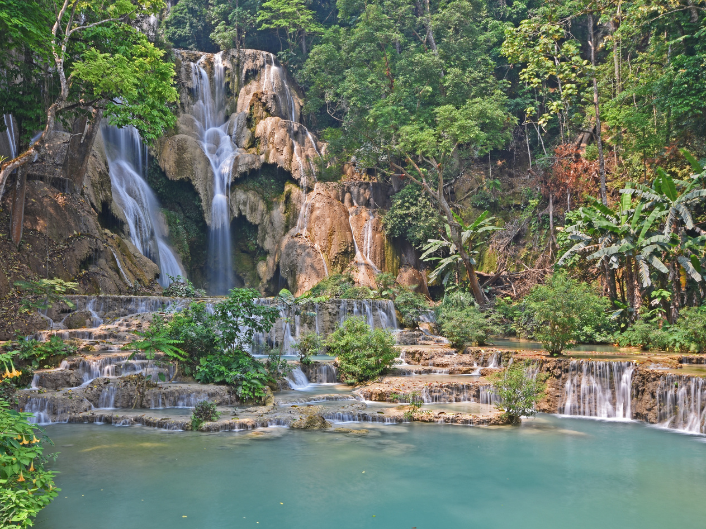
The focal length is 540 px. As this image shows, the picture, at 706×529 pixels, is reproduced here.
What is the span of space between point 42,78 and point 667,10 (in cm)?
1829

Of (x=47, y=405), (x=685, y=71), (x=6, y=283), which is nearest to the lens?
(x=47, y=405)

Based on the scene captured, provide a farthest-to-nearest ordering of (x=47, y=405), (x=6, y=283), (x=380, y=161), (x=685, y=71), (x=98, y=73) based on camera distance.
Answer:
(x=380, y=161) → (x=685, y=71) → (x=6, y=283) → (x=98, y=73) → (x=47, y=405)

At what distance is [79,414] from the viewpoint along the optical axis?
909cm

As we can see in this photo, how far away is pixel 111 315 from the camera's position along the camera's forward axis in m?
14.5

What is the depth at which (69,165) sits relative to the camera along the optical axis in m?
17.5

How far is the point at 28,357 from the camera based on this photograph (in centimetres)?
1046

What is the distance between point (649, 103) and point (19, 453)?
2047 cm

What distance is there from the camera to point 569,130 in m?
24.2

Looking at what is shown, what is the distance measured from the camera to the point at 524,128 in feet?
90.6

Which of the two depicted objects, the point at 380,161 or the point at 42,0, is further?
the point at 380,161

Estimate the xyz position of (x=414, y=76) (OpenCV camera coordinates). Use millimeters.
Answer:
(2812, -8662, 24921)

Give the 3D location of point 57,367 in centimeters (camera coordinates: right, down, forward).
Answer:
(-596, 209, 1065)

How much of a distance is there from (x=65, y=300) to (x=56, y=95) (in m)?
5.88

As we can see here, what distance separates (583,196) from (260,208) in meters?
13.7

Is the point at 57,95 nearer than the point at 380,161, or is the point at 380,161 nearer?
the point at 57,95

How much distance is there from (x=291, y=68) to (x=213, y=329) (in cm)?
2233

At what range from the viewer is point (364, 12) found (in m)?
27.4

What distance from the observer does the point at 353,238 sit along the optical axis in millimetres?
25357

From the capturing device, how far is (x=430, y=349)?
1467 cm

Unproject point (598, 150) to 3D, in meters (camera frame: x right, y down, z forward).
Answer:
(8.89, -4.15, 19.93)

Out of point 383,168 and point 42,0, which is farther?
point 383,168

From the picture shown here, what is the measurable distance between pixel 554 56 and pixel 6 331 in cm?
1519
